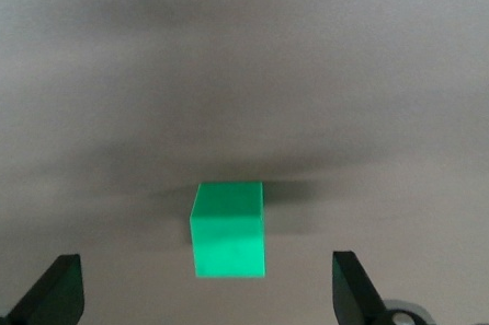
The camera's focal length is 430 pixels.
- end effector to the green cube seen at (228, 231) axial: 1.8 in
